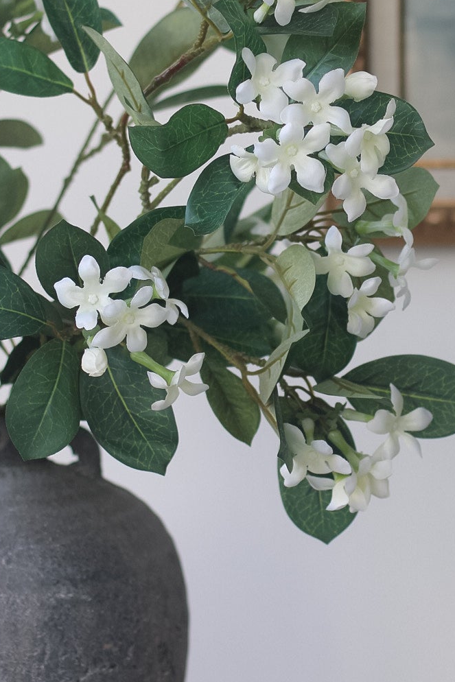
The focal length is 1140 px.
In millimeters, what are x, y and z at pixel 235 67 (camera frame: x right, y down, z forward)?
(4, -142, 587)

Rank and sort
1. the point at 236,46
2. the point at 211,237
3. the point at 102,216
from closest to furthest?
1. the point at 236,46
2. the point at 102,216
3. the point at 211,237

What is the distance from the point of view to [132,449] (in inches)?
25.6

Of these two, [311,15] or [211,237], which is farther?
[211,237]

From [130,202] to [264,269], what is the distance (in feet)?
1.18

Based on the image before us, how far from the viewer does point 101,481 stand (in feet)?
2.58

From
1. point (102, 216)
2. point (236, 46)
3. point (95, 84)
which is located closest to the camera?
point (236, 46)

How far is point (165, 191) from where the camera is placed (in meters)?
0.69

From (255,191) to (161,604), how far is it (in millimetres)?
520

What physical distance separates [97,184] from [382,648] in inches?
22.3

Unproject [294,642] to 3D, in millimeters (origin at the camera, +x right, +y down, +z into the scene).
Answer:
(71, 313, 1207)

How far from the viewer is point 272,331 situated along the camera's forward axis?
718 millimetres

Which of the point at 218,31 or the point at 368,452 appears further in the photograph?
the point at 368,452

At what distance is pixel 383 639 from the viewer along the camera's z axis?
1203mm

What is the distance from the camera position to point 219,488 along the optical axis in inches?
47.0

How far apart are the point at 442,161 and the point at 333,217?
1.56 ft

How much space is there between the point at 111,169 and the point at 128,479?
0.32 m

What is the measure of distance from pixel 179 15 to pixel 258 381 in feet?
0.82

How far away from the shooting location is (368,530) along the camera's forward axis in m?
1.19

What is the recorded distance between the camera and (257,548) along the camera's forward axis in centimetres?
120

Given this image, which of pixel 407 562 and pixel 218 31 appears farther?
pixel 407 562

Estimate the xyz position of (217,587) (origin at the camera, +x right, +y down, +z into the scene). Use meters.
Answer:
(-0.01, 0.26, 1.20)

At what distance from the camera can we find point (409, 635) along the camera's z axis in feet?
3.94
